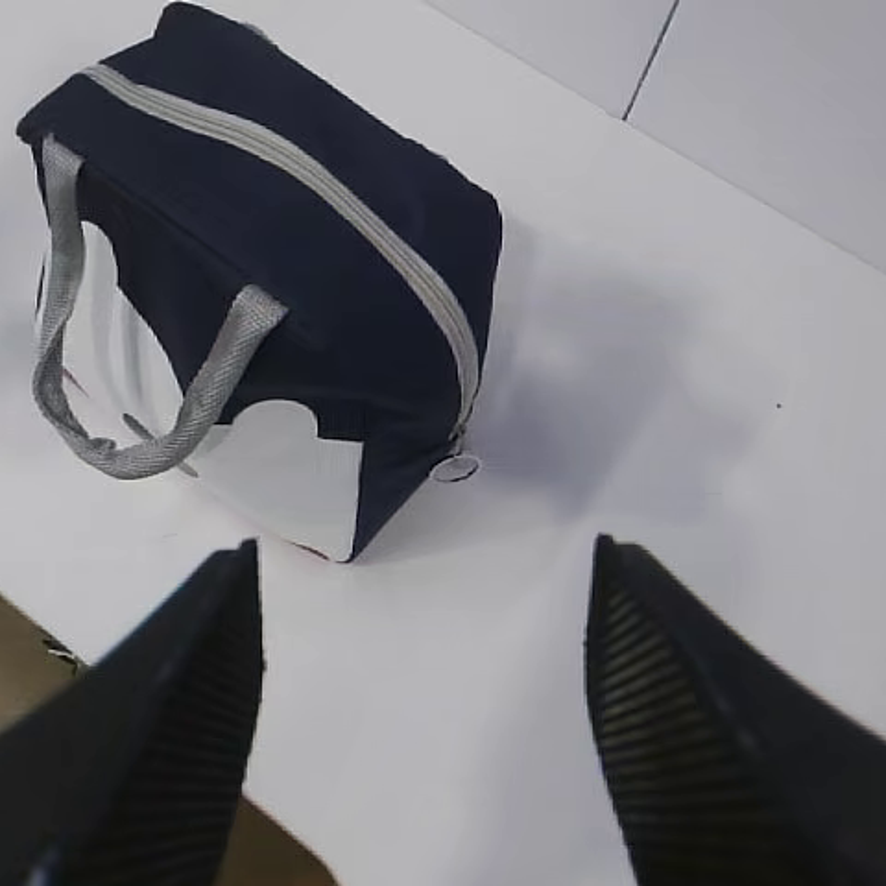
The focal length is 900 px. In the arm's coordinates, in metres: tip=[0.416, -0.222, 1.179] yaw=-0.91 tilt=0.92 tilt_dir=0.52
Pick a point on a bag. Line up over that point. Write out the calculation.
Bag: at (270, 268)
Where the gripper would land: (266, 813)
Offset right in the image ≈ -0.022 m
Offset up in the image ≈ 0.178 m
Image right, in the arm's axes = (cos(yaw), sin(yaw)) = (cos(-0.91), sin(-0.91)) = (0.614, -0.790)
Image up, in the arm's axes = (-sin(yaw), cos(yaw)) = (0.790, 0.614)
Move = offset right * image right + offset up * image up = -0.022 * (0.614, -0.790) + 0.178 * (0.790, 0.614) = (0.127, 0.127) m
New position = tip + move = (0.416, -0.222) + (0.127, 0.127) = (0.543, -0.095) m
Length of the move = sqrt(0.127^2 + 0.127^2) = 0.180 m
Lined up already (within 0.02 m)? 0.180 >= 0.02, so no
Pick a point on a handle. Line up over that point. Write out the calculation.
Handle: at (253, 314)
Where the gripper would land: (266, 813)
Offset right in the image ≈ -0.027 m
Offset up in the image ≈ 0.162 m
Image right, in the arm's axes = (cos(yaw), sin(yaw)) = (cos(-0.91), sin(-0.91)) = (0.614, -0.790)
Image up, in the arm's axes = (-sin(yaw), cos(yaw)) = (0.790, 0.614)
Move = offset right * image right + offset up * image up = -0.027 * (0.614, -0.790) + 0.162 * (0.790, 0.614) = (0.111, 0.121) m
New position = tip + move = (0.416, -0.222) + (0.111, 0.121) = (0.527, -0.101) m
Length of the move = sqrt(0.111^2 + 0.121^2) = 0.164 m
Lined up already (within 0.02 m)? 0.164 >= 0.02, so no
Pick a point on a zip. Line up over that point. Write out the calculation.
Zip: at (179, 111)
Where the gripper would land: (266, 813)
Offset right in the image ≈ -0.067 m
Offset up in the image ≈ 0.270 m
Image right, in the arm's axes = (cos(yaw), sin(yaw)) = (cos(-0.91), sin(-0.91)) = (0.614, -0.790)
Image up, in the arm's axes = (-sin(yaw), cos(yaw)) = (0.790, 0.614)
Move = offset right * image right + offset up * image up = -0.067 * (0.614, -0.790) + 0.270 * (0.790, 0.614) = (0.172, 0.219) m
New position = tip + move = (0.416, -0.222) + (0.172, 0.219) = (0.588, -0.003) m
Length of the move = sqrt(0.172^2 + 0.219^2) = 0.278 m
Lined up already (within 0.02 m)? 0.278 >= 0.02, so no
